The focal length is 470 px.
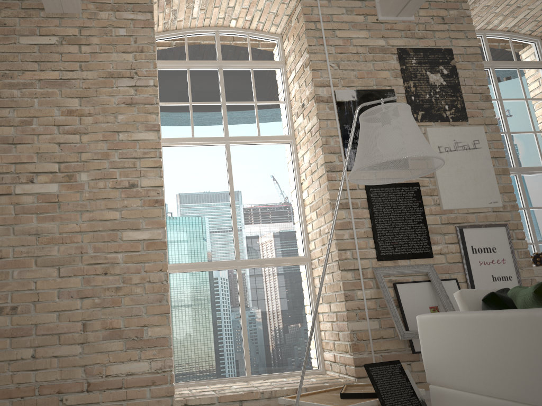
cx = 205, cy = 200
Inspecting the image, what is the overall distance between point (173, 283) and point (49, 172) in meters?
1.52

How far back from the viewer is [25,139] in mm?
3880

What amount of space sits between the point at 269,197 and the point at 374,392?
7.15 feet

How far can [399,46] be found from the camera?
4.60m

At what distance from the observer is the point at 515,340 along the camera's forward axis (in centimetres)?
208

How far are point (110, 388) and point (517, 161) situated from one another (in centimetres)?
485

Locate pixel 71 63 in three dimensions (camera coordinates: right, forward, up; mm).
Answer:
(-1173, 4106, 1193)

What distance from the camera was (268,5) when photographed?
4.77 m

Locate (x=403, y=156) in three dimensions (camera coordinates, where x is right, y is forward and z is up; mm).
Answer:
(887, 2125, 198)

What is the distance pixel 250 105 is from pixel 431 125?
1.77m

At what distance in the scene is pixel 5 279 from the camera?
359 centimetres

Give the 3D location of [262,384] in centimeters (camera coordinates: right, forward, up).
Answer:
(48, 399, -155)

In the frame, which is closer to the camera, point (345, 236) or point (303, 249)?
point (345, 236)

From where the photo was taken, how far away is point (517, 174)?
17.0 feet

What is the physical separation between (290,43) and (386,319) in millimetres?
2891

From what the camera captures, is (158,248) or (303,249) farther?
(303,249)

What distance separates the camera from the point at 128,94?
410 centimetres

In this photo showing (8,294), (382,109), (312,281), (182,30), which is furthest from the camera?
(182,30)

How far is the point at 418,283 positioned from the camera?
397 cm

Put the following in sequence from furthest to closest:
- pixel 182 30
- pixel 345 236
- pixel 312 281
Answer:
pixel 182 30
pixel 312 281
pixel 345 236

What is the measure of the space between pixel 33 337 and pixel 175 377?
1356mm

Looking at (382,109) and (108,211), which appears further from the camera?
(108,211)

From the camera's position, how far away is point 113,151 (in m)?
3.96
